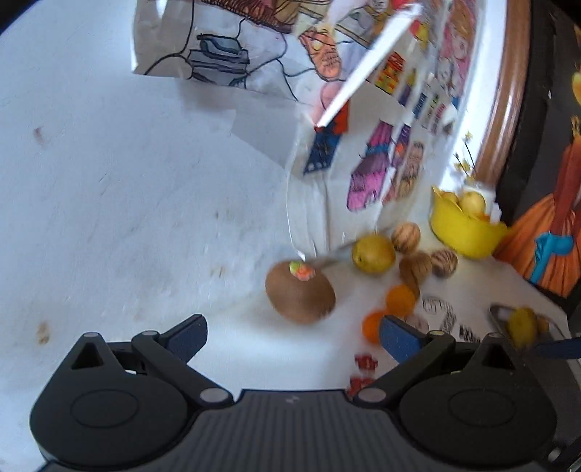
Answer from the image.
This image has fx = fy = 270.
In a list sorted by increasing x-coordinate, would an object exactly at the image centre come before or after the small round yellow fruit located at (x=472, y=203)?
before
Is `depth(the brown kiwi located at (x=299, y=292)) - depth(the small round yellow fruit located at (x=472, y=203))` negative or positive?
negative
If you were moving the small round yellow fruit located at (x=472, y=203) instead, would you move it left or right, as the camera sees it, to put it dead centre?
left
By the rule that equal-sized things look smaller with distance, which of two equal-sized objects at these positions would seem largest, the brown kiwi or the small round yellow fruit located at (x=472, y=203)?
the brown kiwi
